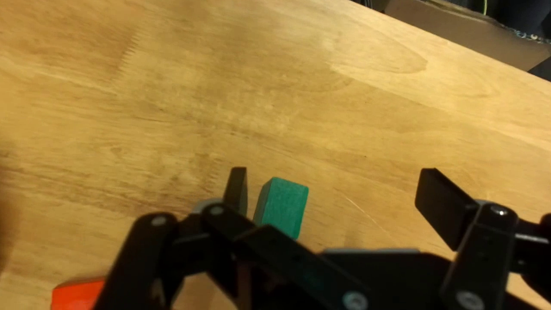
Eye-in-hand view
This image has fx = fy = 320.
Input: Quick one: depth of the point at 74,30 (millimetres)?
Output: about 235 mm
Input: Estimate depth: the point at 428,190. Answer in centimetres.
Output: about 15.0 cm
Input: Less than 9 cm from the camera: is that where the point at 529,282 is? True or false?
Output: false
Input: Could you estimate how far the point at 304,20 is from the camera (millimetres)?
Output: about 276 mm
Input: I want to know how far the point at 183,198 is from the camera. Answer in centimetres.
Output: about 22.2 cm
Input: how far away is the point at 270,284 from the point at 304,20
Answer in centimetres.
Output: about 24.5 cm
